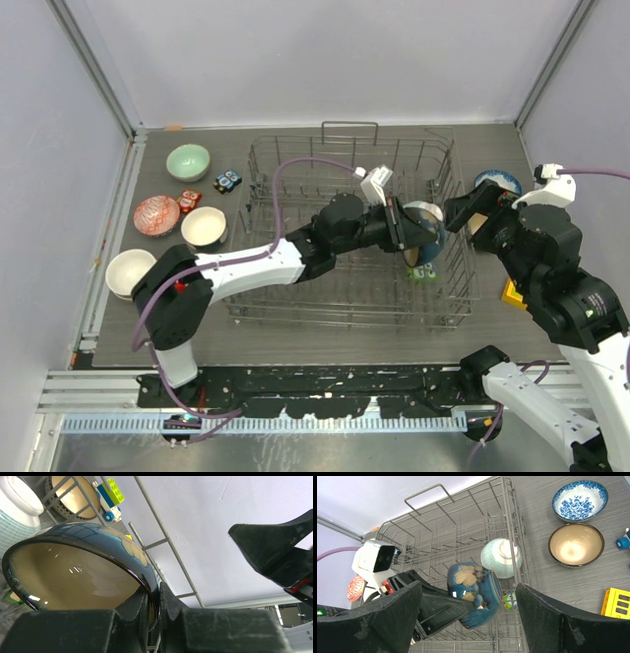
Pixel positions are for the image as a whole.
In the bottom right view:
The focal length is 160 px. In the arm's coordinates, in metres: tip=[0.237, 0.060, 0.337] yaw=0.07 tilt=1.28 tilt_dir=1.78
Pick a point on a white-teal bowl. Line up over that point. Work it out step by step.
White-teal bowl: pixel (500, 558)
Spot straight below the gripper: (503, 604)
Gap right in the picture ~ -0.019 m
Gap up in the picture ~ 0.121 m
Picture right, in the arm's axes = (cos(yaw), sin(yaw)) = (cos(0.07), sin(0.07)) = (0.998, 0.070)
Picture up, in the arm's axes = (-sin(yaw), cos(yaw)) = (-0.070, 0.998)
Move = gap right * picture right + gap up * picture up = -0.019 * (0.998, 0.070) + 0.121 * (-0.070, 0.998) = (-0.027, 0.119) m
New position = tip + move = (0.237, 0.060) + (-0.027, 0.119) = (0.210, 0.179) m
Distance to move = sqrt((-0.027)**2 + 0.119**2) = 0.122 m
Lined up before moving (within 0.02 m)? 0.122 >= 0.02, so no
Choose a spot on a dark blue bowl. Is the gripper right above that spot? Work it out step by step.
Dark blue bowl: pixel (476, 586)
Spot straight below the gripper: (503, 604)
Gap right in the picture ~ -0.033 m
Gap up in the picture ~ 0.025 m
Picture right, in the arm's axes = (cos(yaw), sin(yaw)) = (cos(0.07), sin(0.07)) = (0.998, 0.070)
Picture up, in the arm's axes = (-sin(yaw), cos(yaw)) = (-0.070, 0.998)
Move = gap right * picture right + gap up * picture up = -0.033 * (0.998, 0.070) + 0.025 * (-0.070, 0.998) = (-0.035, 0.023) m
New position = tip + move = (0.237, 0.060) + (-0.035, 0.023) = (0.202, 0.083) m
Distance to move = sqrt((-0.035)**2 + 0.023**2) = 0.042 m
Lined up (within 0.02 m)? 0.042 >= 0.02, so no
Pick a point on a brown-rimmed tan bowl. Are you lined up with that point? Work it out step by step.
Brown-rimmed tan bowl: pixel (576, 544)
Spot straight below the gripper: (503, 604)
Gap right in the picture ~ 0.159 m
Gap up in the picture ~ 0.164 m
Picture right, in the arm's axes = (cos(yaw), sin(yaw)) = (cos(0.07), sin(0.07)) = (0.998, 0.070)
Picture up, in the arm's axes = (-sin(yaw), cos(yaw)) = (-0.070, 0.998)
Move = gap right * picture right + gap up * picture up = 0.159 * (0.998, 0.070) + 0.164 * (-0.070, 0.998) = (0.147, 0.175) m
New position = tip + move = (0.237, 0.060) + (0.147, 0.175) = (0.384, 0.235) m
Distance to move = sqrt(0.147**2 + 0.175**2) = 0.229 m
Lined up (within 0.02 m)? 0.229 >= 0.02, so no
